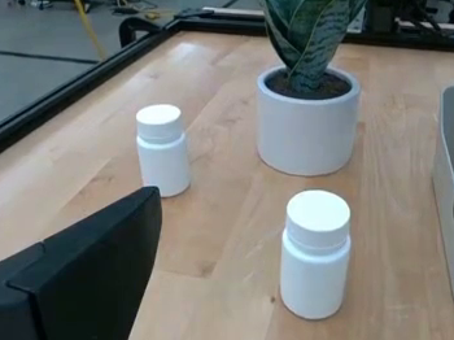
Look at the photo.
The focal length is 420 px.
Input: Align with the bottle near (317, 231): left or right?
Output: My answer: right.
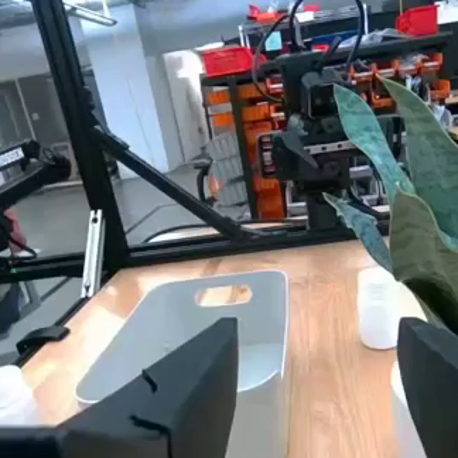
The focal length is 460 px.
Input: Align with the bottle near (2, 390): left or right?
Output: My answer: left.
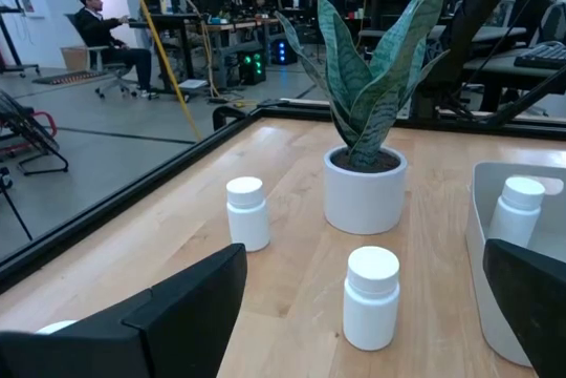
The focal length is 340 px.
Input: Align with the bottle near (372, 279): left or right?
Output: My answer: right.
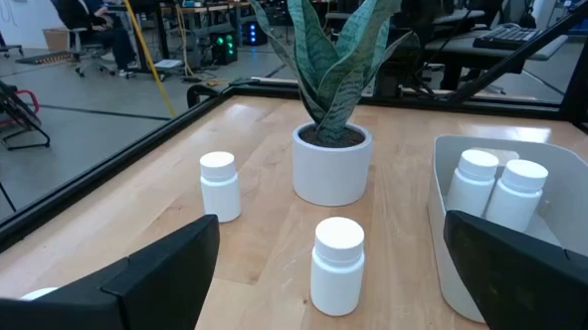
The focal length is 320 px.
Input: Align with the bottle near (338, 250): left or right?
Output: My answer: right.
